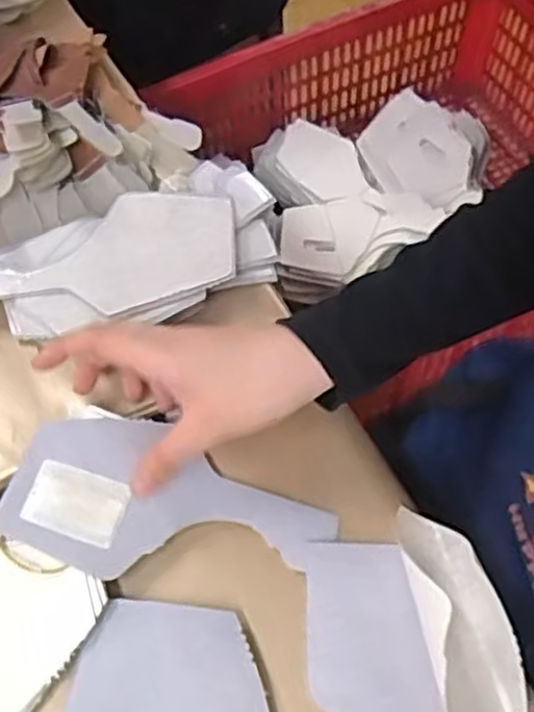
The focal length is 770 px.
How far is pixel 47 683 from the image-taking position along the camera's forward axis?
1.262 ft

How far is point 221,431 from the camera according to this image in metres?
0.399

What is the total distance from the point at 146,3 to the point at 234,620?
0.772 m

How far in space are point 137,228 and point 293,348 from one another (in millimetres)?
159

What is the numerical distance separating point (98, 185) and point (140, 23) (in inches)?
19.76

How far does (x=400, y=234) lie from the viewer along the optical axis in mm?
856

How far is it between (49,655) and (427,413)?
0.990 ft

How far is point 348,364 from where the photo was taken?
41.4cm

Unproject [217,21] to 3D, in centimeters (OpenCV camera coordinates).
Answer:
(-6.6, -42.8, 95.8)

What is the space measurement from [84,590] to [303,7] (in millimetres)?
1651

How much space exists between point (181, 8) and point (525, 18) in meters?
0.398

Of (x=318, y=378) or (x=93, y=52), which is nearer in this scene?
(x=318, y=378)

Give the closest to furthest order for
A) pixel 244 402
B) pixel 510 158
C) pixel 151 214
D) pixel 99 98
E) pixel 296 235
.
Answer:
pixel 244 402 < pixel 151 214 < pixel 99 98 < pixel 296 235 < pixel 510 158

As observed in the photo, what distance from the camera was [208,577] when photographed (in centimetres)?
42.6

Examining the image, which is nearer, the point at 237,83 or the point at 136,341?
the point at 136,341

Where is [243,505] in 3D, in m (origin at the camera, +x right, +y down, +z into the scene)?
(-0.015, 0.081, 0.435)

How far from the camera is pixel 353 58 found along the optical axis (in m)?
0.926

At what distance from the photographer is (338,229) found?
854 millimetres

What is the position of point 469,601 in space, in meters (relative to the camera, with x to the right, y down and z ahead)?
(0.098, 0.121, 0.412)

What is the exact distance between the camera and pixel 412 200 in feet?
2.947

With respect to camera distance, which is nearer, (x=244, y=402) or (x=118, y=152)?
(x=244, y=402)

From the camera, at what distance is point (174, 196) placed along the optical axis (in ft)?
1.673

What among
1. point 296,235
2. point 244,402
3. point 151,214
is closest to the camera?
point 244,402
